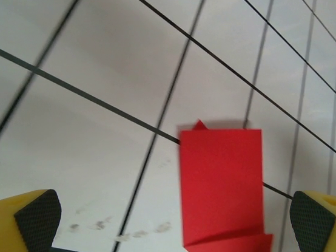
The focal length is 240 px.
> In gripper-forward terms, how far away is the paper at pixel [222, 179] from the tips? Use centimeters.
11.1 cm
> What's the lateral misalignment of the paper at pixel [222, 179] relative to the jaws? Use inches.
right by 1.8 in
